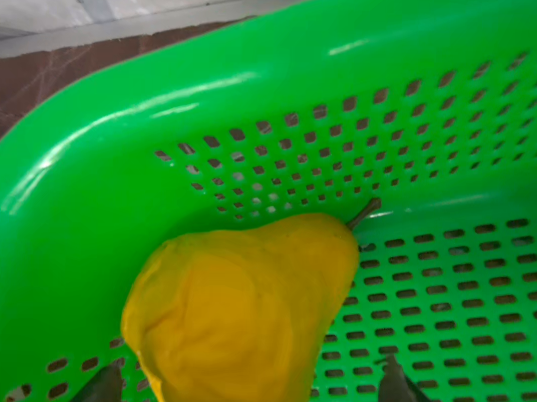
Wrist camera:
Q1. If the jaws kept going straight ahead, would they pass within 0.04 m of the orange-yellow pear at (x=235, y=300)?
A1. Yes.

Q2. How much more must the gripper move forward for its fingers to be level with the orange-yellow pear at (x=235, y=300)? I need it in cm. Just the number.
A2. 0.7

